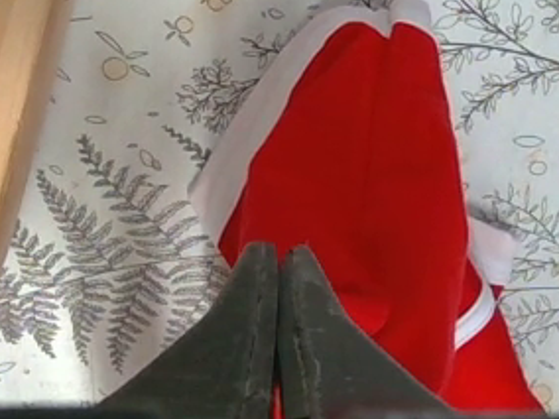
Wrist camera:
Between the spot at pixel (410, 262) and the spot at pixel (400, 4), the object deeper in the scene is the spot at pixel (400, 4).
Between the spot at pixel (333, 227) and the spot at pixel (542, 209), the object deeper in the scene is the spot at pixel (542, 209).
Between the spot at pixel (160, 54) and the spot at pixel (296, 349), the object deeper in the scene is the spot at pixel (160, 54).
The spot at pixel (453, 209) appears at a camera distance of 21 cm.
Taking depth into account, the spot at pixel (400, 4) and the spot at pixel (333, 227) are 10 cm apart.
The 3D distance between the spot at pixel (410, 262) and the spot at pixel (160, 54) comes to 13 cm.
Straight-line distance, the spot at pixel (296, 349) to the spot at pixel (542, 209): 24 cm.
